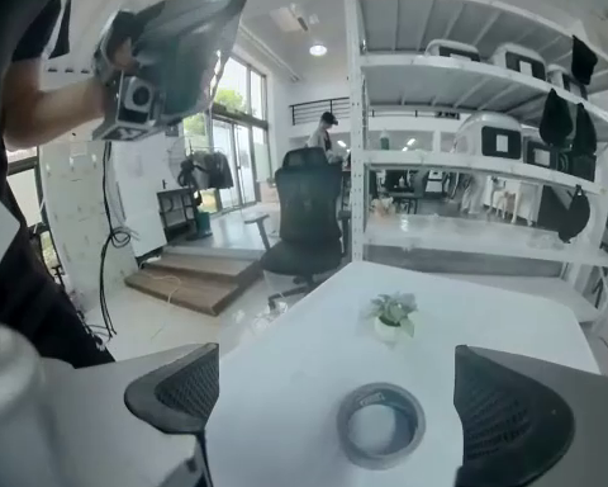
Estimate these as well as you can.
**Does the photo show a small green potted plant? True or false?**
true

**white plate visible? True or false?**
false

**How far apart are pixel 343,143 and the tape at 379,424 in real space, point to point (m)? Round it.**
~6.4 meters

